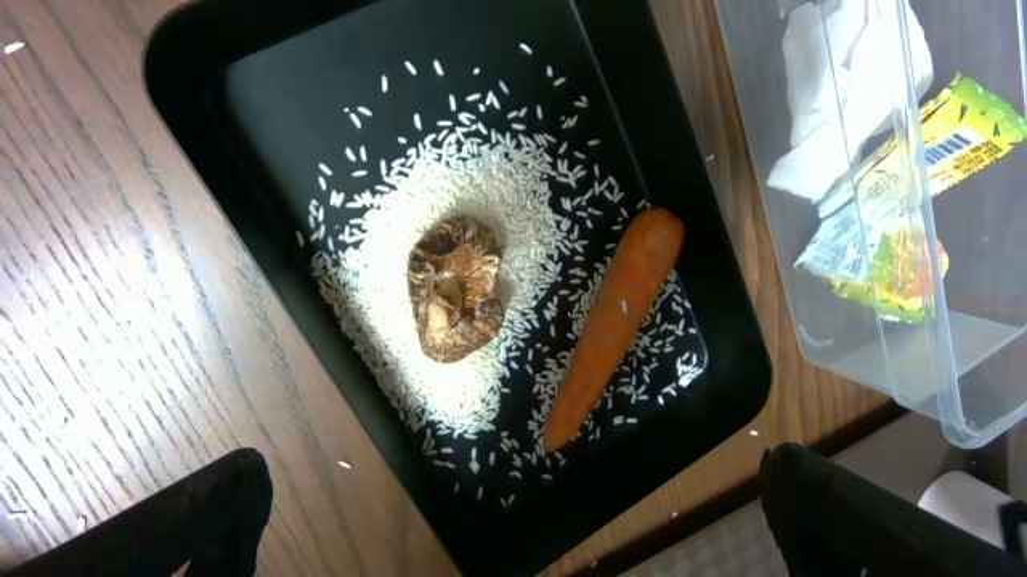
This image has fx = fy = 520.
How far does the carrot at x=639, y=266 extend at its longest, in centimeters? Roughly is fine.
14 cm or so.
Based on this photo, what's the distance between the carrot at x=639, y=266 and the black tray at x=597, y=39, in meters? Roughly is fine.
They're about 0.11 m apart.
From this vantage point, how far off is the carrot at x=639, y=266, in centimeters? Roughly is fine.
Approximately 25 cm.
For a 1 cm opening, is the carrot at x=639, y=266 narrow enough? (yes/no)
No.
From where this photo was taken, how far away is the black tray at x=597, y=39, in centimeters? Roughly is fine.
Maybe 25 cm.
